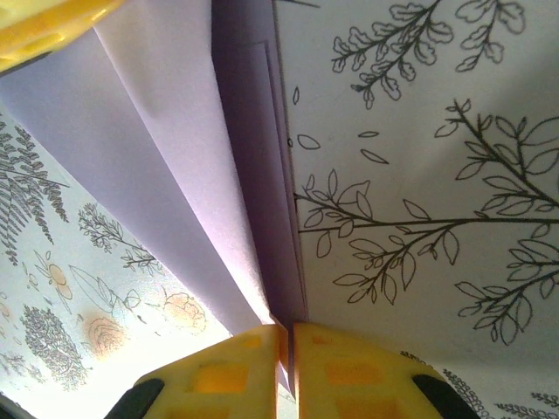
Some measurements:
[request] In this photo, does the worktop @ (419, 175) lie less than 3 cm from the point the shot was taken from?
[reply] no
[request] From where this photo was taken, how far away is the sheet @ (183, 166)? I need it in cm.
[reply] 8.9
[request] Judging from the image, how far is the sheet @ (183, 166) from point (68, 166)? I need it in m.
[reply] 0.053
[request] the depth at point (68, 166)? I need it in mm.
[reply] 114
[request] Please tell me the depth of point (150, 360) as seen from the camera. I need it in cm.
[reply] 13.6
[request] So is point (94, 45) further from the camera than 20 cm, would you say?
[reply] no
